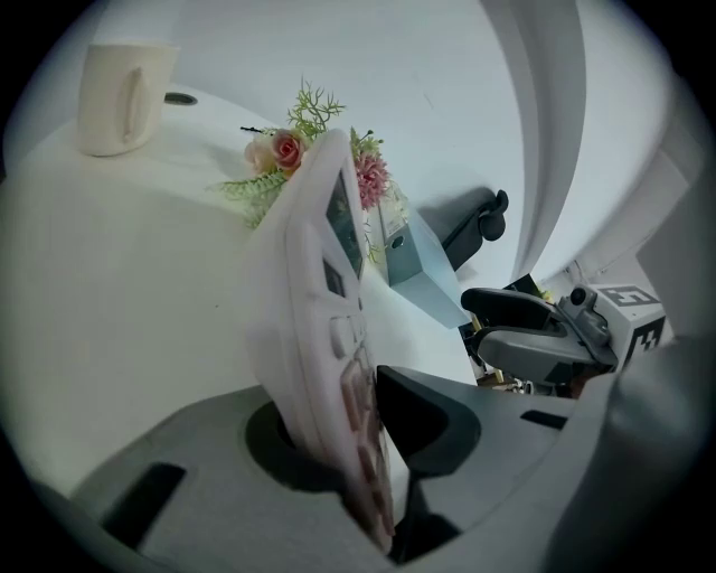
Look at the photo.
Q1. Can you tell how far the point at (244, 224) is from the camera?
A1. 12.1 cm.

Q2. Can you tell how far the point at (224, 288) is from the camera?
A2. 9.1 cm.

Q3. Can you tell how far the point at (439, 363) is from the camera?
A3. 25.9 cm.

Q4. Can you tell how far the point at (396, 166) is from the camera?
A4. 46.1 cm.

